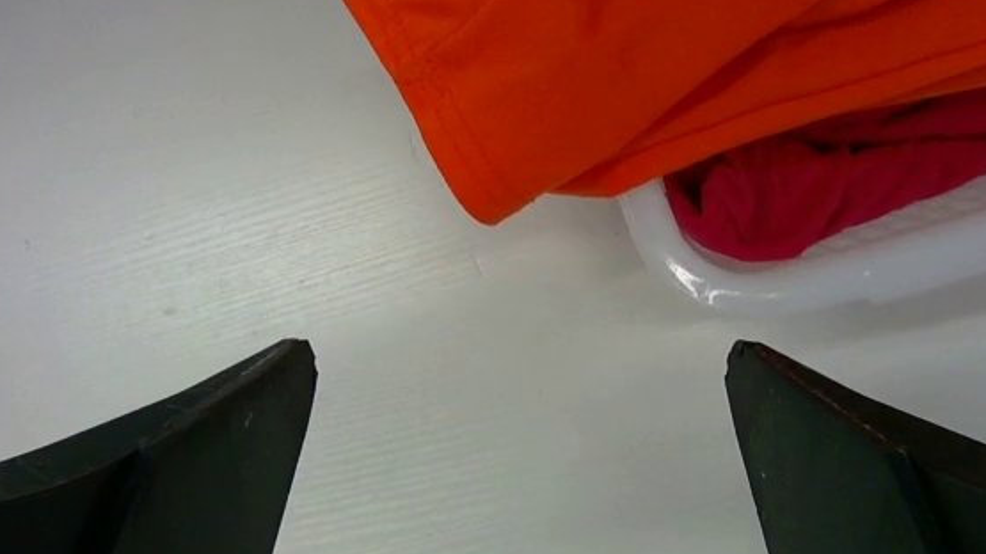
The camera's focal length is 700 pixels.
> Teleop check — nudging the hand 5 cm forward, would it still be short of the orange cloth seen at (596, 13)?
yep
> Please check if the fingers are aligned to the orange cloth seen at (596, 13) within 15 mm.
nope
